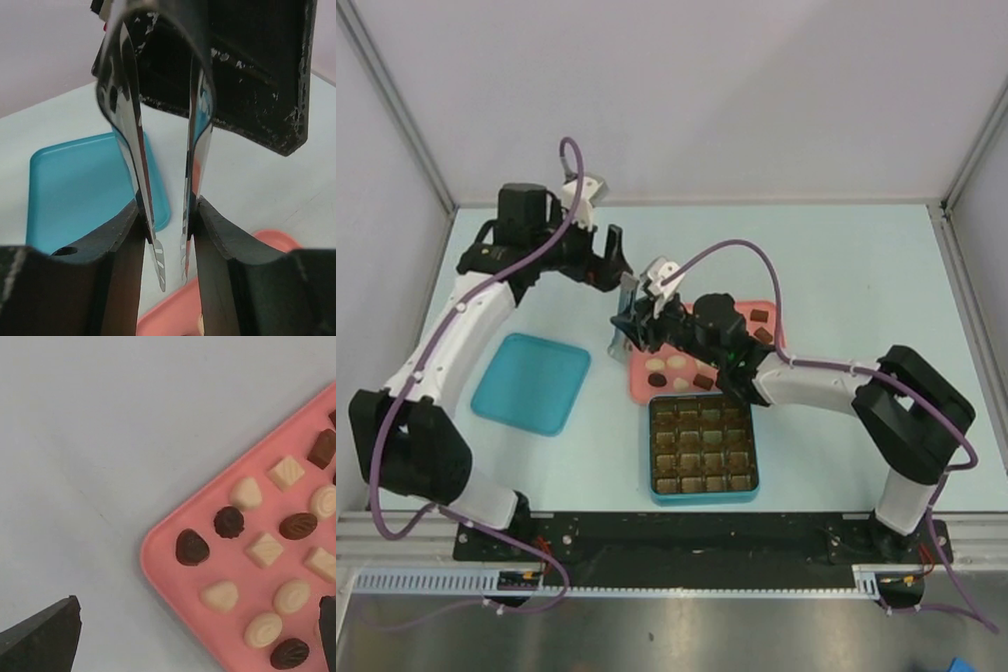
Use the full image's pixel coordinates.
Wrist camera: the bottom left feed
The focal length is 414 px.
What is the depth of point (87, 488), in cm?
37.5
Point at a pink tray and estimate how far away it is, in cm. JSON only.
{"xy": [231, 562], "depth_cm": 38.4}
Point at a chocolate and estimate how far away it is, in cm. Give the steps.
Position in the image: (298, 526)
Edges: (281, 534), (315, 517)
Apparent span = √((315 - 281)² + (534 - 517)²) = 38 px
Physical span ≈ 3.6 cm
Depth = focal length · physical span / apparent span = 414 · 3.6 / 38 = 39.2 cm
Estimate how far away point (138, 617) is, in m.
0.367
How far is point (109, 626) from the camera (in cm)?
36.2
